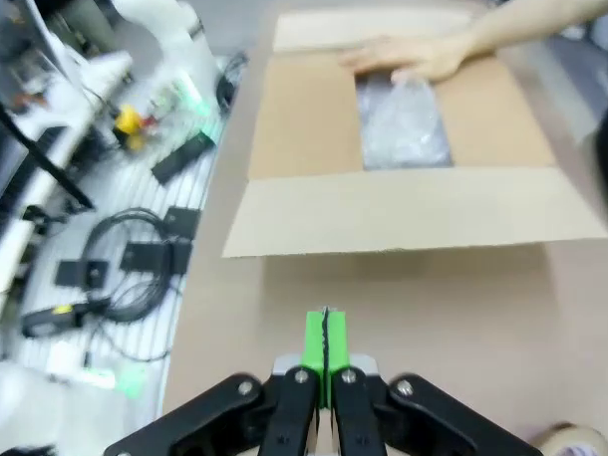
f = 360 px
Give me the depth of the spot at pixel [470, 388]. Give it in millimetres. No need to be exact. Just the number.
329
Camera-to-spot at pixel [471, 401] range, in millimetres? No need to be exact. Just the number.
321
The spot at pixel [210, 74] or the spot at pixel [242, 18], farther from camera?
spot at pixel [242, 18]
From where the camera stands, is the spot at pixel [232, 263] or the spot at pixel [364, 215] closer?
spot at pixel [364, 215]
Give the depth of the spot at pixel [51, 419] relative to the camera. Give it in millimetres. No need to be exact. Just the number.
325
